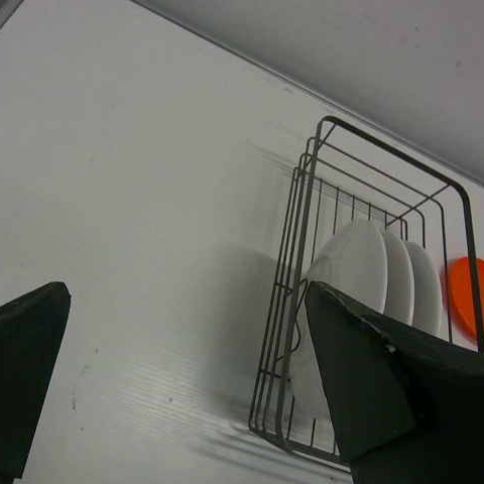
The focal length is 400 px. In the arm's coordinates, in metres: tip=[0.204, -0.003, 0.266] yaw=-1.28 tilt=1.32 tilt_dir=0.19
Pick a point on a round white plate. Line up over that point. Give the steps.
Round white plate: at (427, 313)
Spot straight below the gripper: (99, 372)
Gap right in the image: about 0.233 m
Gap up in the image: about 0.033 m
Image right, in the arm's axes = (cos(yaw), sin(yaw)) = (cos(-1.28), sin(-1.28)) = (0.287, -0.958)
Image up, in the arm's axes = (-sin(yaw), cos(yaw)) = (0.958, 0.287)
Move = gap right * image right + gap up * image up = 0.233 * (0.287, -0.958) + 0.033 * (0.958, 0.287) = (0.098, -0.214) m
New position = tip + move = (0.204, -0.003) + (0.098, -0.214) = (0.302, -0.217) m
Length of the move = sqrt(0.098^2 + (-0.214)^2) = 0.235 m
Lined up to begin with (within 0.02 m)? 0.235 >= 0.02, so no
